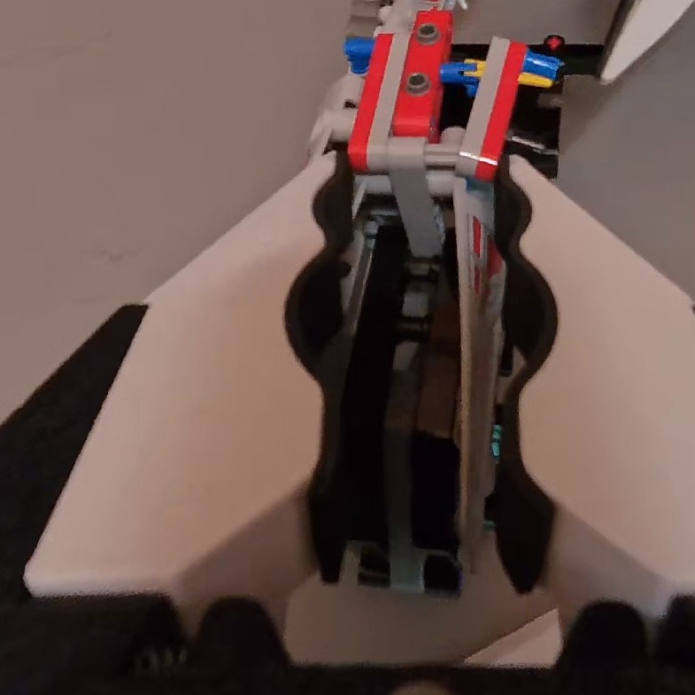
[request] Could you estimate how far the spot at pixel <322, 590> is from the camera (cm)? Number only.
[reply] 20.0
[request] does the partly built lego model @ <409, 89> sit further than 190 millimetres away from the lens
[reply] No
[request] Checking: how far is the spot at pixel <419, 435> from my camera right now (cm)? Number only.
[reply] 14.8
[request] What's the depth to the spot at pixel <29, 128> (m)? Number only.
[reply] 0.252
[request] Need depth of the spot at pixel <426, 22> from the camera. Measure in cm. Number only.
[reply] 15.3
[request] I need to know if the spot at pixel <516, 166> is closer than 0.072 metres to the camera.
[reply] No
